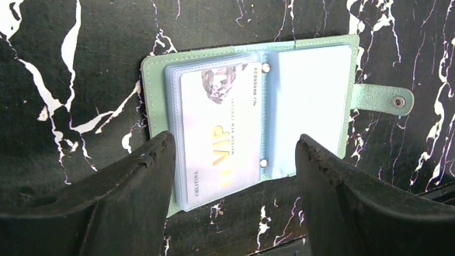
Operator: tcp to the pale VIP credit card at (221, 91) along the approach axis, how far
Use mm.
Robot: 48 millimeters.
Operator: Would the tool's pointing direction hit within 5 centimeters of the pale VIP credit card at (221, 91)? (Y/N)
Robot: Y.
